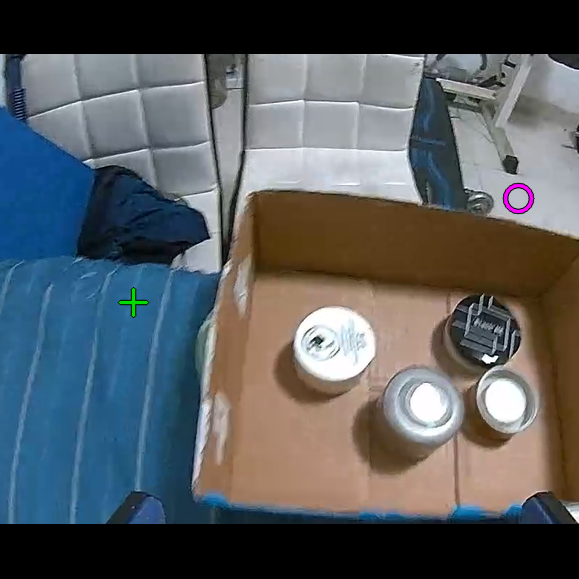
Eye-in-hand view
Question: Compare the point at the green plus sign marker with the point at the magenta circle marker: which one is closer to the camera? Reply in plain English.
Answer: The point at the green plus sign marker.

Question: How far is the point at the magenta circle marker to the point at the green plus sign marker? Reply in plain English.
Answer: The distance is about 164.4cm.

